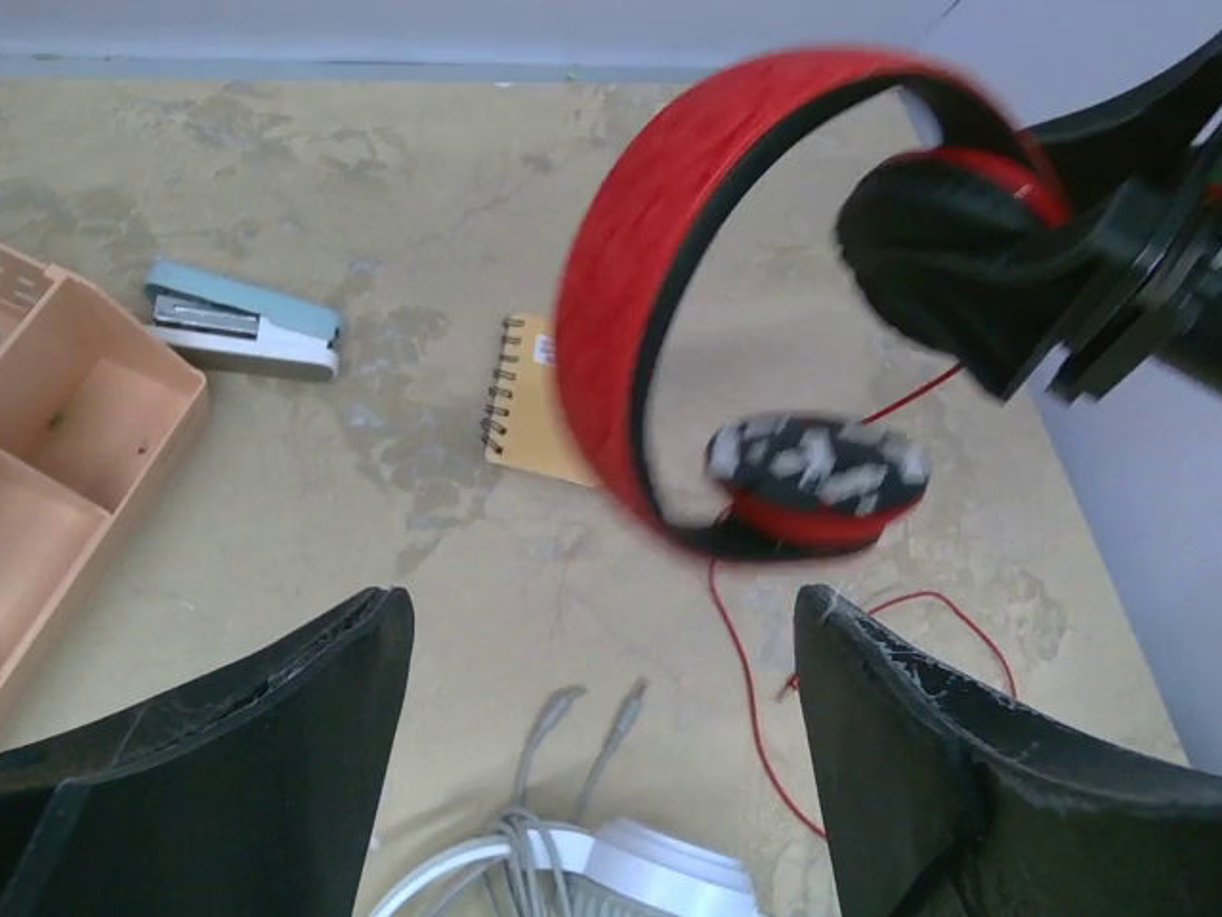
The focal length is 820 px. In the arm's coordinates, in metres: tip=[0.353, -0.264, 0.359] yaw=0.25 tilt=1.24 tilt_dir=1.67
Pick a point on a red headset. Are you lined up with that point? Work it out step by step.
Red headset: pixel (820, 476)
Going straight down, the gripper lands at: (377, 731)
Gap right in the picture ~ 0.129 m
Gap up in the picture ~ 0.083 m
Picture right, in the arm's axes = (cos(yaw), sin(yaw)) = (cos(0.25), sin(0.25)) = (0.969, 0.247)
Picture up, in the arm's axes = (-sin(yaw), cos(yaw)) = (-0.247, 0.969)
Move = gap right * picture right + gap up * picture up = 0.129 * (0.969, 0.247) + 0.083 * (-0.247, 0.969) = (0.104, 0.112) m
New position = tip + move = (0.353, -0.264) + (0.104, 0.112) = (0.457, -0.152) m
Distance to move = sqrt(0.104**2 + 0.112**2) = 0.153 m
Lined up (within 0.02 m)? 0.153 >= 0.02, so no
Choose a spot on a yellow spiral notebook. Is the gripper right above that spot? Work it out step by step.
Yellow spiral notebook: pixel (527, 440)
Going straight down, the gripper lands at: (377, 731)
Gap right in the picture ~ 0.070 m
Gap up in the picture ~ 0.175 m
Picture right, in the arm's axes = (cos(yaw), sin(yaw)) = (cos(0.25), sin(0.25)) = (0.969, 0.247)
Picture up, in the arm's axes = (-sin(yaw), cos(yaw)) = (-0.247, 0.969)
Move = gap right * picture right + gap up * picture up = 0.070 * (0.969, 0.247) + 0.175 * (-0.247, 0.969) = (0.025, 0.187) m
New position = tip + move = (0.353, -0.264) + (0.025, 0.187) = (0.378, -0.077) m
Distance to move = sqrt(0.025**2 + 0.187**2) = 0.189 m
Lined up (within 0.02 m)? 0.189 >= 0.02, so no
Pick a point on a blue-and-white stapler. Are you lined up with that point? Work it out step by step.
Blue-and-white stapler: pixel (241, 329)
Going straight down, the gripper lands at: (377, 731)
Gap right in the picture ~ -0.100 m
Gap up in the picture ~ 0.207 m
Picture right, in the arm's axes = (cos(yaw), sin(yaw)) = (cos(0.25), sin(0.25)) = (0.969, 0.247)
Picture up, in the arm's axes = (-sin(yaw), cos(yaw)) = (-0.247, 0.969)
Move = gap right * picture right + gap up * picture up = -0.100 * (0.969, 0.247) + 0.207 * (-0.247, 0.969) = (-0.148, 0.176) m
New position = tip + move = (0.353, -0.264) + (-0.148, 0.176) = (0.205, -0.088) m
Distance to move = sqrt((-0.148)**2 + 0.176**2) = 0.230 m
Lined up (within 0.02 m)? 0.230 >= 0.02, so no
